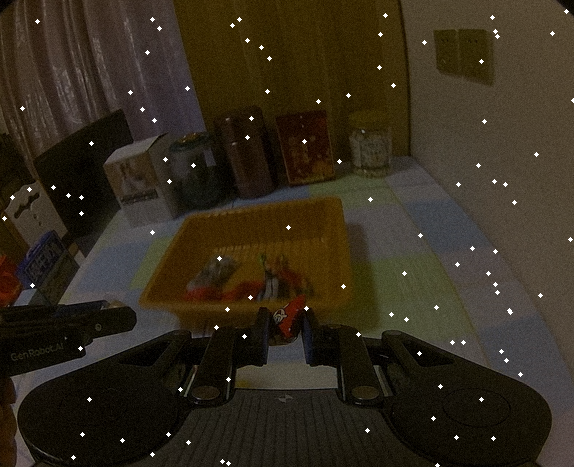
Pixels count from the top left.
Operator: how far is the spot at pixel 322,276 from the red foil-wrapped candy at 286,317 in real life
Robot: 10.4in.
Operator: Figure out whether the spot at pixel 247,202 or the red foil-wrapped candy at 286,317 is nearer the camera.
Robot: The red foil-wrapped candy at 286,317.
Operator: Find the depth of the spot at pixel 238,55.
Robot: 19.9in.
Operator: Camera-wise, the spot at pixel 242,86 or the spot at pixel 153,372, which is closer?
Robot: The spot at pixel 153,372.
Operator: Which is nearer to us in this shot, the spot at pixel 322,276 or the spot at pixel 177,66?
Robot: The spot at pixel 322,276.
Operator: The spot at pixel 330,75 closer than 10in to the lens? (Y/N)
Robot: N.
